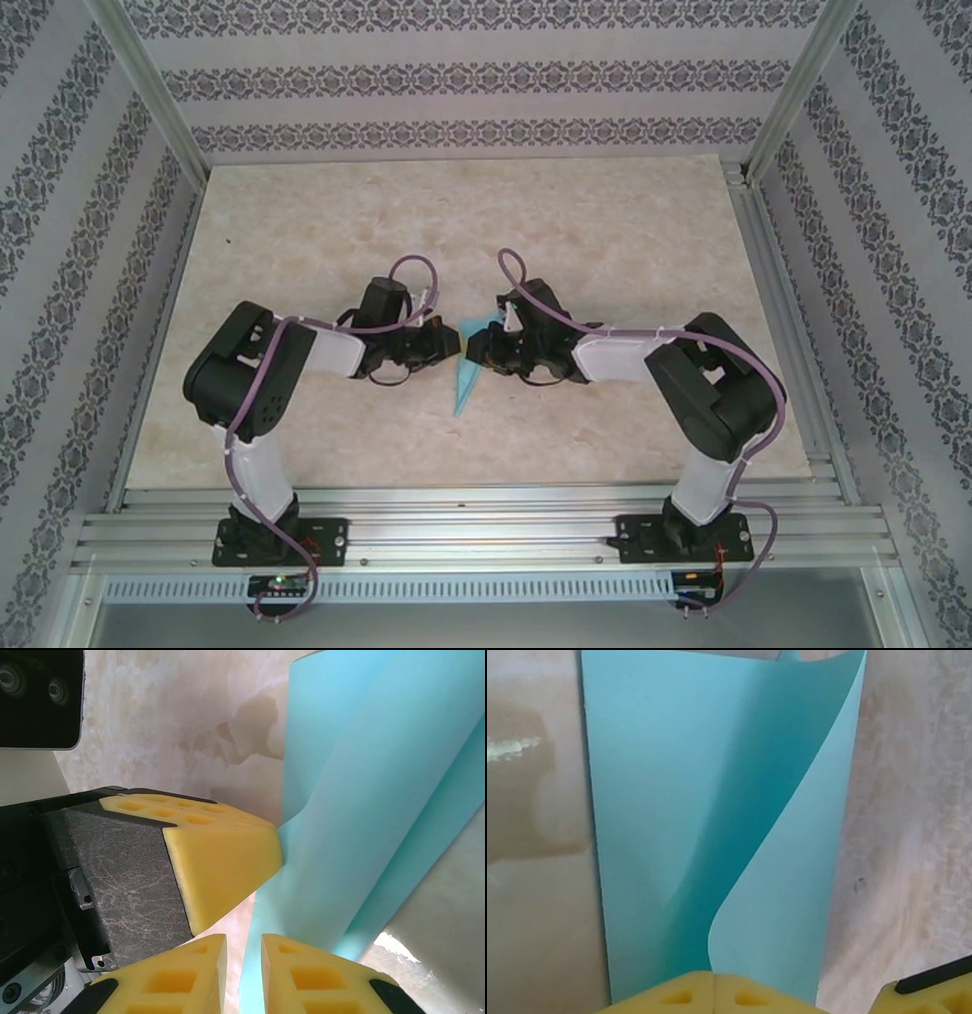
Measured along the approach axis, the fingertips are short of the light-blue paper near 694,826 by 2.3 centimetres.
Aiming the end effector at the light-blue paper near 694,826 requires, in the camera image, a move up.
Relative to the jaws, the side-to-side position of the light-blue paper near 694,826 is 0.4 centimetres left.
